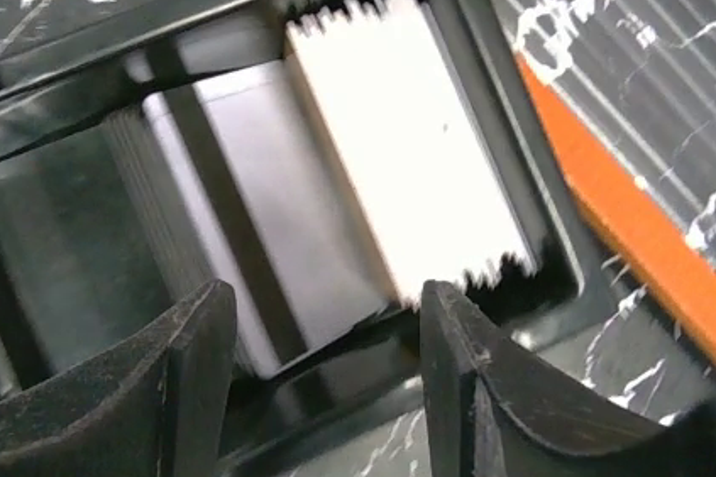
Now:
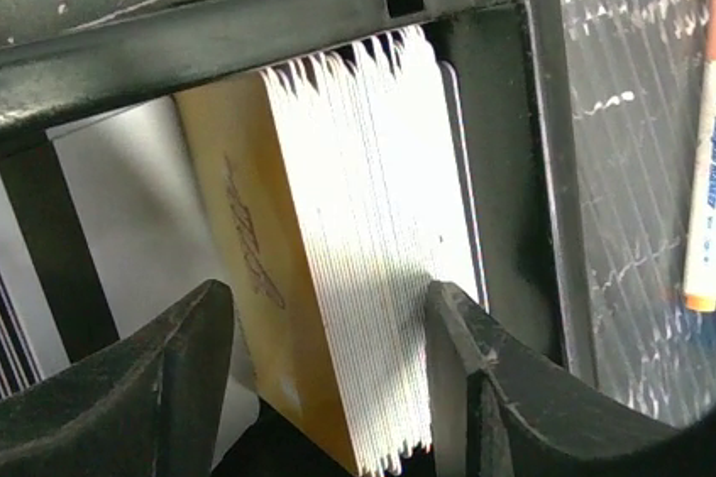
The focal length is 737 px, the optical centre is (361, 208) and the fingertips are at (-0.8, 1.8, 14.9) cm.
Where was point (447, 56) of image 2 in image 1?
[427, 0]
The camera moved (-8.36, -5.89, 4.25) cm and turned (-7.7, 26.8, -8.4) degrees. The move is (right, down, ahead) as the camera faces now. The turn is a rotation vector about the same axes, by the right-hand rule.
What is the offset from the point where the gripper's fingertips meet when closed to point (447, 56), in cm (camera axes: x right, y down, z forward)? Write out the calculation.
Same point in image 1: (427, 0)
Lens distortion: small
Without the rotation = (427, 0) rotated by (7.7, -26.8, 8.4) degrees = (106, -144)
Shift in x = 106 - 447 = -341 px
Pixels from centre = 106 - 361 = -255 px
Depth = (focal length * move right - pixels from centre * move ahead) / shift = (737 * (-8.36) - (-255) * 4.25) / (-341) = (-6161.32 - (-1083.75)) / (-341) = -5077.57 / (-341) = 14.9 cm
Right of the camera = (x - centre x) * depth / focal length = (447 - 361) * 14.9 / 737 = 1.7 cm
Down from the camera = (y - centre y) * depth / focal length = (56 - 208) * 14.9 / 737 = -3.1 cm
From the fingertips = (right, down, depth) - fingertips = (1.7, -3.1, 14.9) - (-0.8, 1.8, 14.9) = (2.5, -4.9, 0.0) cm
Between the fingers? no
